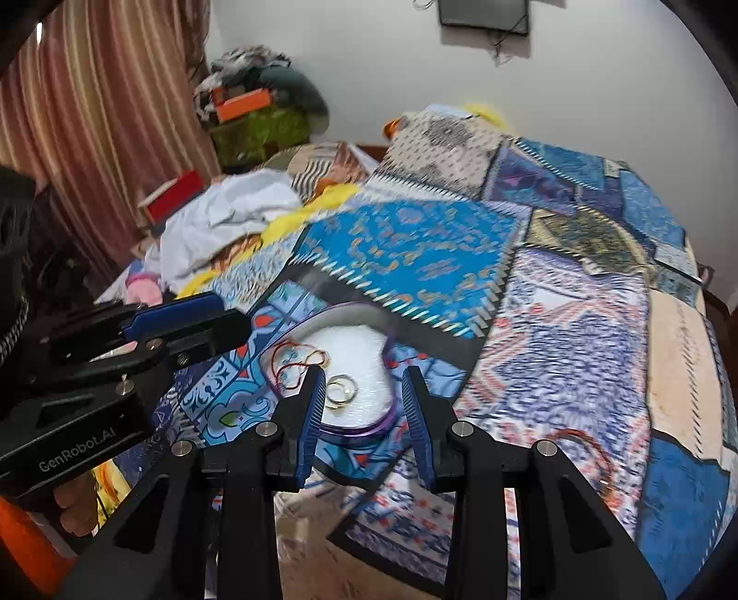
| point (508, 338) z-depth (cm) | 22 |
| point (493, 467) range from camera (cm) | 6 |
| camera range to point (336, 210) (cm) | 51 |
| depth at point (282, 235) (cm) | 45 |
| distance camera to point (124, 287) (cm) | 67 |
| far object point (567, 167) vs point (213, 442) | point (567, 167) |
